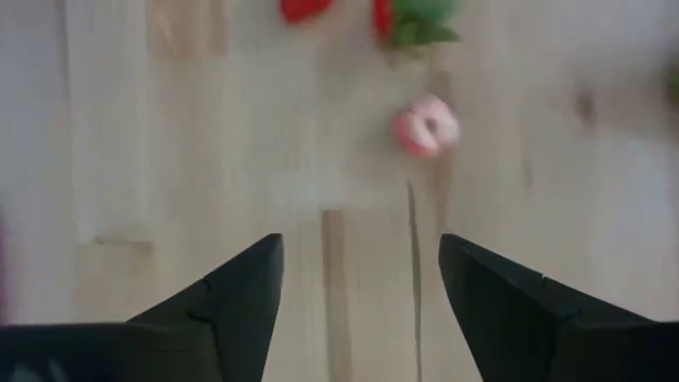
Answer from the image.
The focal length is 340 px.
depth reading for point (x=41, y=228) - 18.5cm
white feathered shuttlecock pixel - not in this picture
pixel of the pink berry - (x=427, y=125)
